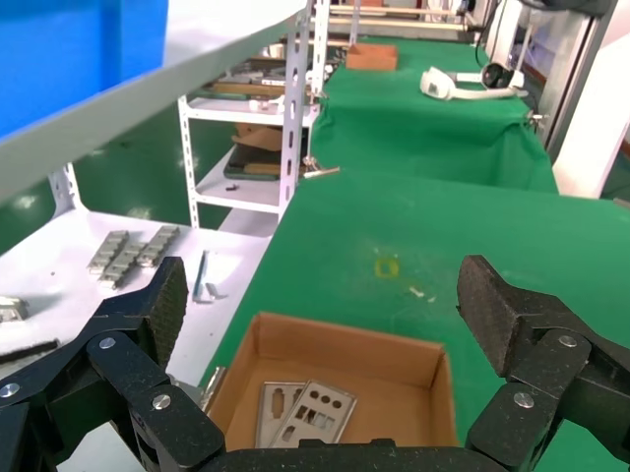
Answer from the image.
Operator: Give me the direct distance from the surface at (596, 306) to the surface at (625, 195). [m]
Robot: 2.770 m
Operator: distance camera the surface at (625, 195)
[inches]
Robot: 109.0 in
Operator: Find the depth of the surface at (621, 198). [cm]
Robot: 273.7 cm
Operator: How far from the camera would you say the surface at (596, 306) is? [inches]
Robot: 20.9 in
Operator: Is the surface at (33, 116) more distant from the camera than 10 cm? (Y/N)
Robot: Y
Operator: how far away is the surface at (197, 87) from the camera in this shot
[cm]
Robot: 31.4 cm
